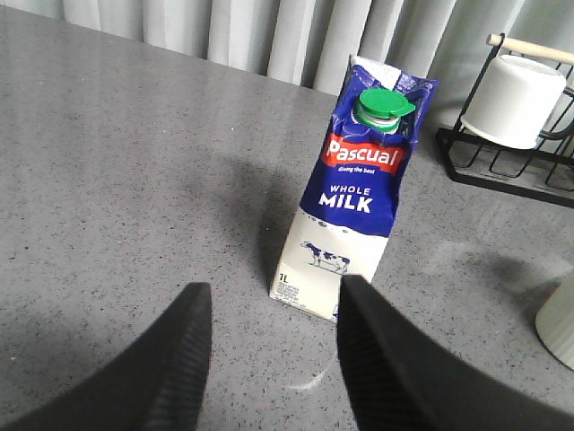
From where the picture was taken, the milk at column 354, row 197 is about 29.7 cm away.
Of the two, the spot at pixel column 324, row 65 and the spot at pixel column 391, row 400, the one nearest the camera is the spot at pixel column 391, row 400.
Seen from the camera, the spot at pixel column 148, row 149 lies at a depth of 51.6 cm.
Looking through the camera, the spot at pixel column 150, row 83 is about 64.3 cm away.
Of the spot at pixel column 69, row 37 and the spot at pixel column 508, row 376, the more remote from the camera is the spot at pixel column 69, row 37.
